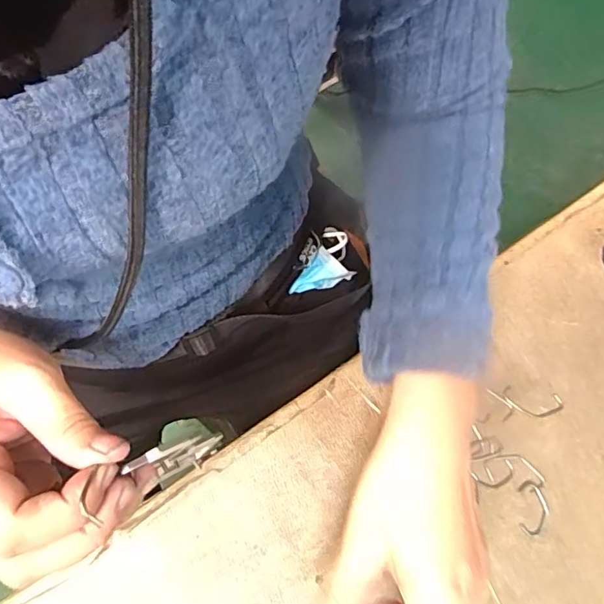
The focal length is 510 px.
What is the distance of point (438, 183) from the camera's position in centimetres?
26.8

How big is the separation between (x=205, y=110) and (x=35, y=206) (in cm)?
6.0

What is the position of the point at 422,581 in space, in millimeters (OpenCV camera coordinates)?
(53, 122, 227)

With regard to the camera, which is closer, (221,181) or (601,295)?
(221,181)

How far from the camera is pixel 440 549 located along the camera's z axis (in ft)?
0.75

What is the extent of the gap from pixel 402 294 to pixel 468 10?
13.0 centimetres

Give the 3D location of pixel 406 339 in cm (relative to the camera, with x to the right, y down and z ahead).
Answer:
(5.2, 1.9, 25.7)

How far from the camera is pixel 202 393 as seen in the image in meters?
0.39

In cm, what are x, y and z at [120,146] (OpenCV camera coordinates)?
(-5.4, -4.7, 15.4)

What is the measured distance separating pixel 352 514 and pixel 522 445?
0.15 metres

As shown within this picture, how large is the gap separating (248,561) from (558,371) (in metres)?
0.24

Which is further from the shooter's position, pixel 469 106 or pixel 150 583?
pixel 150 583

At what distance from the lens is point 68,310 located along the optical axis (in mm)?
294

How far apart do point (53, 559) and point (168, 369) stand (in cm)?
20.3

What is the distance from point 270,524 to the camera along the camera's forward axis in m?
0.33

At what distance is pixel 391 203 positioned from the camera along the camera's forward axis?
0.28 m

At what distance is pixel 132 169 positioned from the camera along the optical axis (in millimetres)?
157

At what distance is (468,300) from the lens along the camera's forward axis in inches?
10.18

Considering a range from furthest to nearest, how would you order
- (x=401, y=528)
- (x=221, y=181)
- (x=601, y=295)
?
(x=601, y=295) → (x=401, y=528) → (x=221, y=181)

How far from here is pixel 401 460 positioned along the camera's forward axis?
245 millimetres

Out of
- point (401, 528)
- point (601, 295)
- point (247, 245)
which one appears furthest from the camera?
point (601, 295)

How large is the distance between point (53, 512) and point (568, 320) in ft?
1.13
